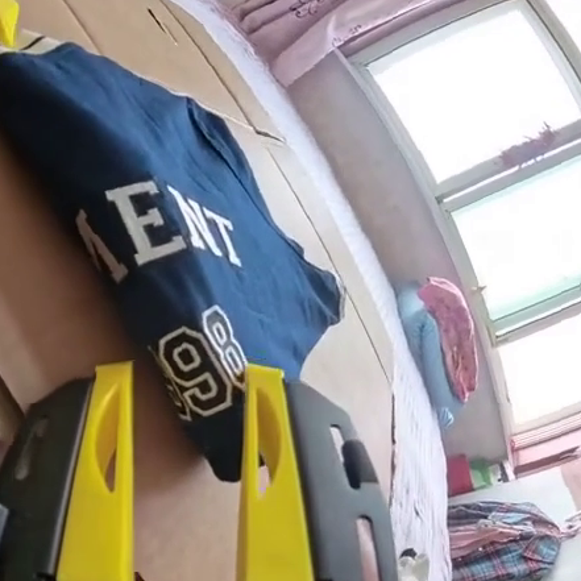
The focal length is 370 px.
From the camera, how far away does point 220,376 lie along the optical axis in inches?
8.38

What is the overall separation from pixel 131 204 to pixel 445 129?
332.1 centimetres

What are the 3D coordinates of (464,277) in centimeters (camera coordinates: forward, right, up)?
(280.4, 133.4, 14.5)

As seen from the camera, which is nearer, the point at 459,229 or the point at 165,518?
the point at 165,518

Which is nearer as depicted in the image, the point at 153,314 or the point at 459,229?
the point at 153,314

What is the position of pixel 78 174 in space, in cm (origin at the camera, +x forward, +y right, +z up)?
(21.6, -13.3, 8.3)

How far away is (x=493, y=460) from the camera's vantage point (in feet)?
9.693

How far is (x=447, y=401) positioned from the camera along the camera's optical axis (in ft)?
7.661

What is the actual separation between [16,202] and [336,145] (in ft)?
9.193

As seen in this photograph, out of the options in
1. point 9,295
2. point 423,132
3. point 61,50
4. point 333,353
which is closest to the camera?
point 9,295

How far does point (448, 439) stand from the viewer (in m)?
2.991

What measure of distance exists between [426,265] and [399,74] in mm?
1595

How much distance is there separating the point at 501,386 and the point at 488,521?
1233 mm

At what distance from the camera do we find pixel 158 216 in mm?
225

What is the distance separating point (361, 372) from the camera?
2.650ft

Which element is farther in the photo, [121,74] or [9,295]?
[121,74]

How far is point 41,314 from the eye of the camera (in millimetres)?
194

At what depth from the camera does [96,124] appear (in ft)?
0.735

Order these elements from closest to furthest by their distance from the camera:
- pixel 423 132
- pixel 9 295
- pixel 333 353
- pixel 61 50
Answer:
pixel 9 295 < pixel 61 50 < pixel 333 353 < pixel 423 132

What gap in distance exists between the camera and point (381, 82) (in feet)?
9.720

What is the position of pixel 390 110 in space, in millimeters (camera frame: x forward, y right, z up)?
(2913, 854, 1450)

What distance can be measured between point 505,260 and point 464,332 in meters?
1.115

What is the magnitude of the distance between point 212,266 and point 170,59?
65.3 centimetres
